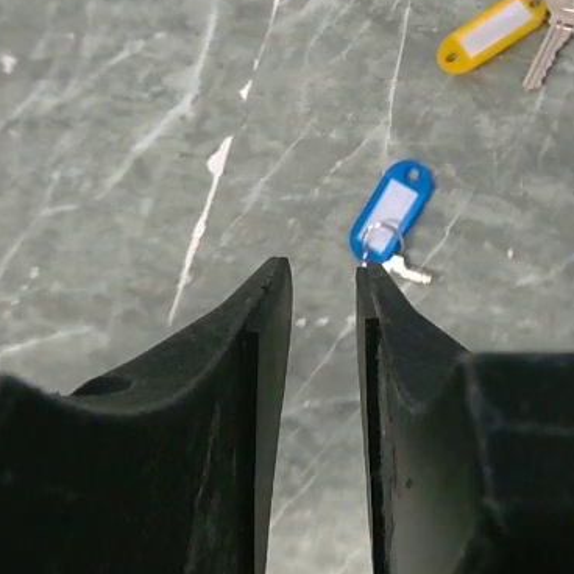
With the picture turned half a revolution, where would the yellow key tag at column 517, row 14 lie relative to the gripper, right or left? left
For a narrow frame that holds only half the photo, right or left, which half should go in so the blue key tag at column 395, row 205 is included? right
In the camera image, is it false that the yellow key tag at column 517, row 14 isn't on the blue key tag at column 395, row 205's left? no
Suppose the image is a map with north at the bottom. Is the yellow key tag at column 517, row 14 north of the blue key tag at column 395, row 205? no
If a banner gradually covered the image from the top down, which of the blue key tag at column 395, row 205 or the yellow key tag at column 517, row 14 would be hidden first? the yellow key tag
